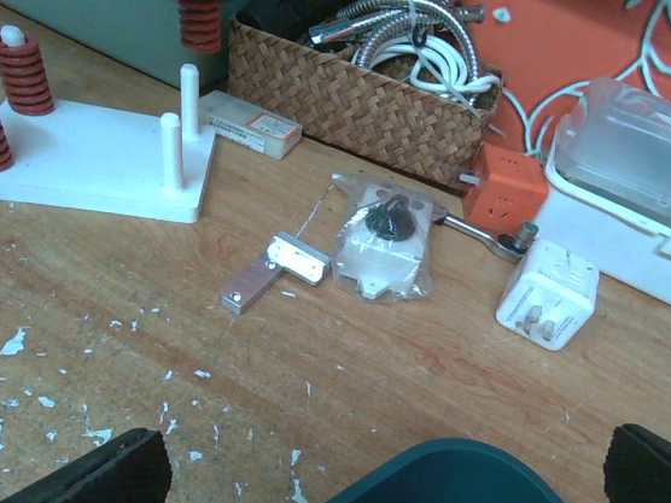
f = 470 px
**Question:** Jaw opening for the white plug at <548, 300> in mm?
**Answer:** 60

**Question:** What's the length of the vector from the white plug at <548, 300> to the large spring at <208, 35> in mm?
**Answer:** 323

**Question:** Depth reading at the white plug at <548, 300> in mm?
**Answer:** 337

